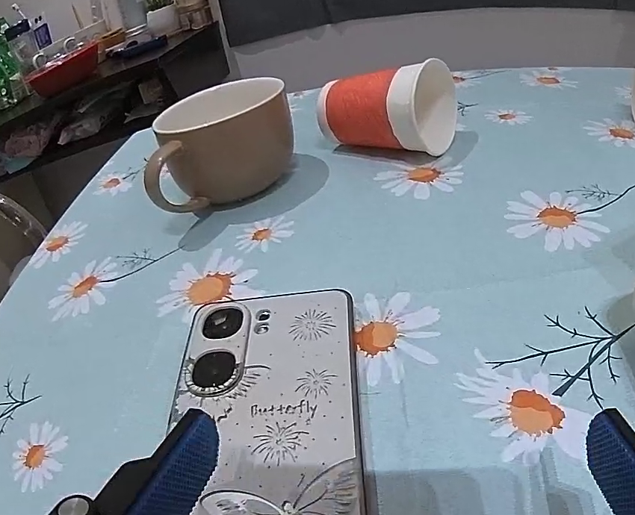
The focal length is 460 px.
Q1. The phone at (275, 471) nearer to the lens than the brown mug at (222, 142)? Return a boolean.
A1. true

Q2. i need the depth for the orange cup at (387, 105)
Report lengths in centimeters.
A2. 29.7 cm

Q3. As seen in the photo, which lies farther from the camera: the surface at (516, 436) or the surface at (583, 6)?
A3. the surface at (583, 6)

Q4. What's the 3D distance the brown mug at (222, 142) to the surface at (220, 412)? Report lengths in centimeters.
A4. 17.5 cm

Q5. What is the distance between the phone at (275, 471) and the surface at (412, 338), measured point to point? Report lengths in centimeters.
A5. 8.4 cm

Q6. Checking: how far is the surface at (231, 475) from my camera right now? Report lengths in centimeters.
A6. 14.6 cm

